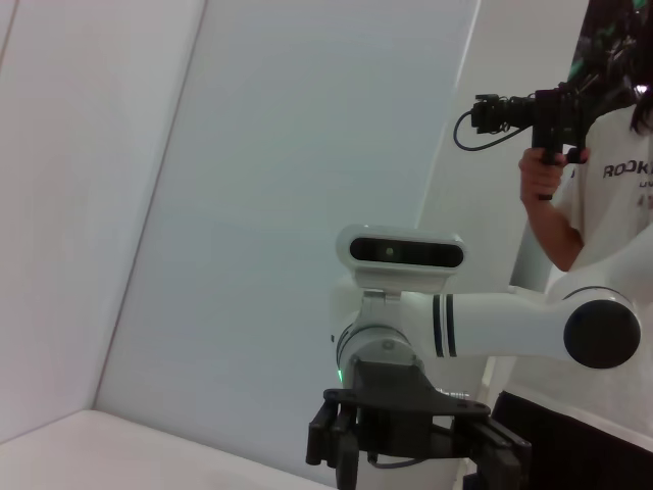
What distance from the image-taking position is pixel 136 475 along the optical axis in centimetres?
77.1

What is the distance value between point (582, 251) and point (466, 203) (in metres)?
0.79

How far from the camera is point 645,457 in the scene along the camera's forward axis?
89.3 centimetres

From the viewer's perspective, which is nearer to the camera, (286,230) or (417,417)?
(417,417)

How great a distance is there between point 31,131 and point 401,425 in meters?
0.45

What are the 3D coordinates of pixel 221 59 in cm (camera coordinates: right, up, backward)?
(-14.1, 27.0, -89.9)

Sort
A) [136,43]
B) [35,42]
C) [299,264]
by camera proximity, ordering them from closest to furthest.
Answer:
[35,42] → [136,43] → [299,264]

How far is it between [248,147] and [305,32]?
0.18 meters

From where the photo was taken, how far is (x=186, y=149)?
0.90 meters

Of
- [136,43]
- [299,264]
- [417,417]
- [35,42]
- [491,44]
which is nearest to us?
[417,417]

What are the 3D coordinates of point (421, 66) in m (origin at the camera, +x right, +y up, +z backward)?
(0.142, 0.250, -0.866)

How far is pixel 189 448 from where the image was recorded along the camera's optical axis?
898 mm

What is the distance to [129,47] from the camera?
0.74 meters

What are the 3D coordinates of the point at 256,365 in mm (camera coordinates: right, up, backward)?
(-91, -171, -896)

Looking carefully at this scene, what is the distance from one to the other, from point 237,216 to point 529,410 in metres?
0.58

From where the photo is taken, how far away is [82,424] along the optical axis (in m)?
0.88

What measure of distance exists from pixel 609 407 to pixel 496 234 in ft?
3.17

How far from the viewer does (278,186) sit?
886 mm

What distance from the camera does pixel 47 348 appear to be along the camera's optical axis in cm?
76.2

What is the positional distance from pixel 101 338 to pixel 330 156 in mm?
417

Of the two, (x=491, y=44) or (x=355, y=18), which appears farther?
(x=491, y=44)

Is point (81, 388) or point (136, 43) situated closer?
point (136, 43)

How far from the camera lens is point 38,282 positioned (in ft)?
2.28
